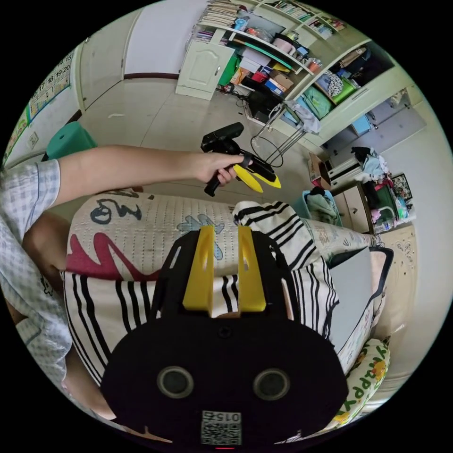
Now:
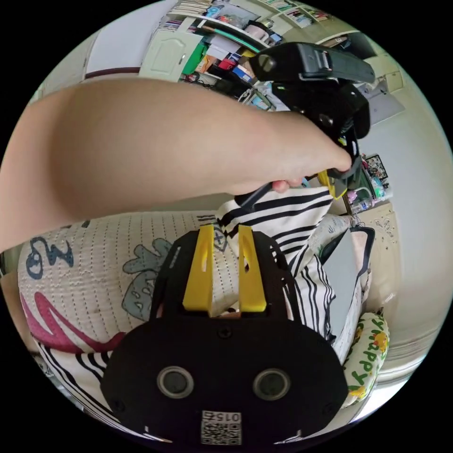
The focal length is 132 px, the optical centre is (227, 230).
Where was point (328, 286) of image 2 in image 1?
[332, 289]
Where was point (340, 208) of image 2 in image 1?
[363, 226]
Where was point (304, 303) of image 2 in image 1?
[305, 295]
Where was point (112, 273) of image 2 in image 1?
[169, 228]
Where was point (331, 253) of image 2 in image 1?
[341, 263]
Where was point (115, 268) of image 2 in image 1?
[171, 225]
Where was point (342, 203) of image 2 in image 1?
[365, 221]
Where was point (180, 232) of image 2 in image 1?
[217, 213]
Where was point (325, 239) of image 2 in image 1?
[337, 249]
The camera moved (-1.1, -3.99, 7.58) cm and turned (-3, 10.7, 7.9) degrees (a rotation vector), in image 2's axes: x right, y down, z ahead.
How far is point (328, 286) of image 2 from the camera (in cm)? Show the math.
In image 1: (332, 289)
Lens distortion: too large to triangulate
Depth ≈ 29.7 cm
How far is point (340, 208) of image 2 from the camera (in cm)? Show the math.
In image 1: (363, 226)
Lens distortion: too large to triangulate
Depth ≈ 105.9 cm
